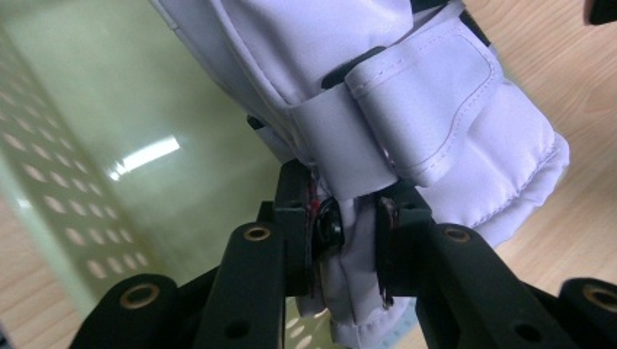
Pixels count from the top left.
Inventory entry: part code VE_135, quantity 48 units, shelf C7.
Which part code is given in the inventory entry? The part code is VE_135.
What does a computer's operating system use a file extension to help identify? The type of file
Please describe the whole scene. Two black gripper fingers are closed around a soft, pale lavender item with stitched edges and straps. Below it is a light green plastic basket with rows of holes in its side. The basket sits on a surface with a light wood grain.
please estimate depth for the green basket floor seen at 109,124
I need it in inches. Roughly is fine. Around 7 inches.
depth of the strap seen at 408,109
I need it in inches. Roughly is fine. Around 3 inches.
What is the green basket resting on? A light wood-grain surface
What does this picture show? A black gripper is holding a pale lavender item with stitched straps over a light green plastic basket.
